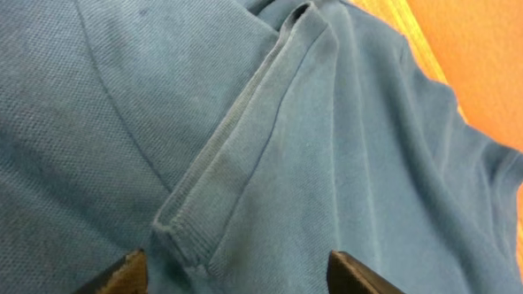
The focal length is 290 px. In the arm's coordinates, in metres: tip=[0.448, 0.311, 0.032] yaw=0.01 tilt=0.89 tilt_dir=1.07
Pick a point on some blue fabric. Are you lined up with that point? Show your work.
Blue fabric: at (230, 134)
Going straight down, the gripper lands at: (210, 261)
Offset right in the image ≈ 0.008 m
Offset up in the image ≈ 0.057 m
Image right, in the arm's axes = (cos(yaw), sin(yaw)) = (cos(0.01), sin(0.01)) = (1.000, 0.010)
Image up, in the arm's axes = (-sin(yaw), cos(yaw)) = (-0.010, 1.000)
Move = offset right × image right + offset up × image up = 0.008 × (1.000, 0.010) + 0.057 × (-0.010, 1.000) = (0.007, 0.057) m
Goal = tip + move = (0.448, 0.311) + (0.007, 0.057) = (0.455, 0.368) m
Distance to move = √(0.007² + 0.057²) = 0.057 m
Lined up (within 0.02 m)? 0.057 ≥ 0.02, so no
